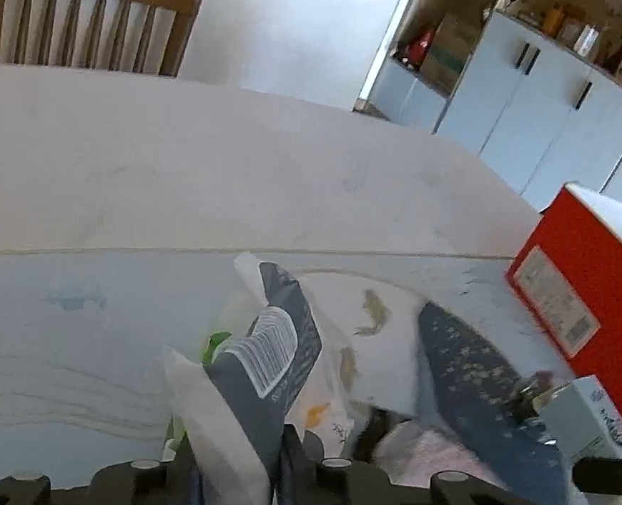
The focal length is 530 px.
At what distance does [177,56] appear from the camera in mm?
1101

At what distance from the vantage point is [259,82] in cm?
133.7

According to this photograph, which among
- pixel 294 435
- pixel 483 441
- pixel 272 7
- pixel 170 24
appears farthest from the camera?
pixel 272 7

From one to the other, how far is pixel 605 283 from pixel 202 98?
0.43 meters

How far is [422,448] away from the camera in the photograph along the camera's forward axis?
21.4 centimetres

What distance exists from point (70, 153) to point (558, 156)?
228.3 centimetres

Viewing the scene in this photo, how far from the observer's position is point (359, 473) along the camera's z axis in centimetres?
9.6

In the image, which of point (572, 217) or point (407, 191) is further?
point (407, 191)

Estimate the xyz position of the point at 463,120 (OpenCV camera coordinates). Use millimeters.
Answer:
(808, -700, 2682)

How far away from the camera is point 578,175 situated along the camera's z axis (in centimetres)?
212.6

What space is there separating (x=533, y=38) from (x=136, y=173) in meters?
2.46

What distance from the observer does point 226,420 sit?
0.11m

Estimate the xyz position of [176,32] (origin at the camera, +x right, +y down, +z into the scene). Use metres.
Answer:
(-0.277, -0.485, 1.071)

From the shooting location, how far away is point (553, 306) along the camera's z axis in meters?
0.44

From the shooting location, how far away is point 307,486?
9.8cm

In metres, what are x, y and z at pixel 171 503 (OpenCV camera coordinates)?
(-0.025, 0.045, 0.087)

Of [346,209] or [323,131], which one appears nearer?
[346,209]

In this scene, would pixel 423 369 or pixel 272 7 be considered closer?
pixel 423 369

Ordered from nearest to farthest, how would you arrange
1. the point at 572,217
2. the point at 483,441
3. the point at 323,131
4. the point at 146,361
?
1. the point at 146,361
2. the point at 483,441
3. the point at 572,217
4. the point at 323,131

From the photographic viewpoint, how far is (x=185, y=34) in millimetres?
1075

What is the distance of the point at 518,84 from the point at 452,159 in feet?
6.51

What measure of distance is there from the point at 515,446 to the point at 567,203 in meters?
0.23

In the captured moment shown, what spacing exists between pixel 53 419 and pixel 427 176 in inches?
19.89
